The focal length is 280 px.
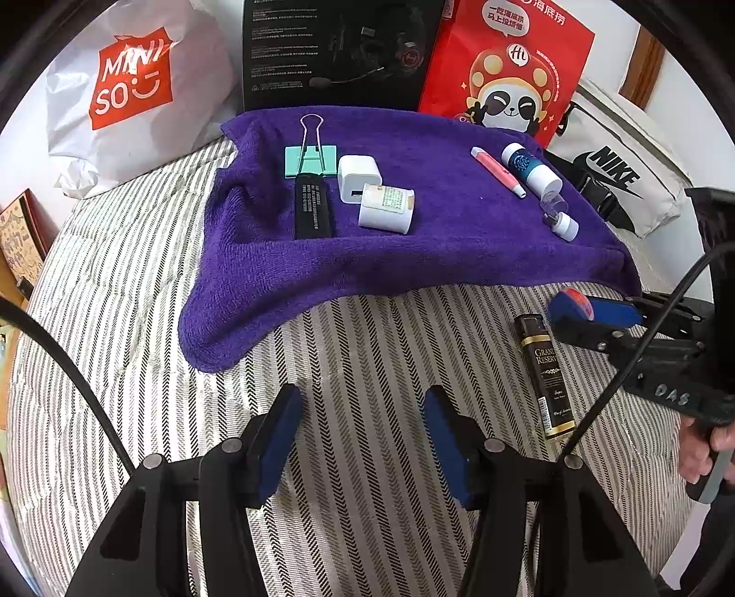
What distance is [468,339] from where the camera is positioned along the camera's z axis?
151mm

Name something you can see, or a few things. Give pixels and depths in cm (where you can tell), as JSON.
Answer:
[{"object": "black flat bar", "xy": [313, 207], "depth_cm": 16.4}, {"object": "white charger cube", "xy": [359, 178], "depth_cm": 17.1}, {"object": "white Nike bag", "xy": [616, 170]}, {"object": "mint binder clip", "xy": [311, 159], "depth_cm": 19.4}, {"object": "clear dome", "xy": [558, 216]}, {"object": "white MINISO bag", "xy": [133, 92]}]

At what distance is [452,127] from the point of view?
0.253 metres

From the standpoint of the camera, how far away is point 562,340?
155 millimetres

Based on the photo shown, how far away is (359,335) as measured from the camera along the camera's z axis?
0.469 ft

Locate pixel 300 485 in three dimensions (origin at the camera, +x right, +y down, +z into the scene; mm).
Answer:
(-27, 71, 103)

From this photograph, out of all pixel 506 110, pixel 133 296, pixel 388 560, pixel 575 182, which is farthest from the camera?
pixel 575 182

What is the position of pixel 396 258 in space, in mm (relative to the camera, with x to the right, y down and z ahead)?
(16, -29, 132)

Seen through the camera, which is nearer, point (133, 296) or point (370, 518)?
point (370, 518)

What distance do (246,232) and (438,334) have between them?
114 millimetres

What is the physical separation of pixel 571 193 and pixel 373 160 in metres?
0.232

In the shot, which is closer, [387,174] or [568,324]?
[568,324]

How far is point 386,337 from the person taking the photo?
5.68 inches

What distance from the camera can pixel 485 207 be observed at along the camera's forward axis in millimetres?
213

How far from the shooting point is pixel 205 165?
0.214 m

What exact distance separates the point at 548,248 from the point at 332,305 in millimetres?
141

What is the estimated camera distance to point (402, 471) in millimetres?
111

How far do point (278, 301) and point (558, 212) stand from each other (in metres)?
0.268
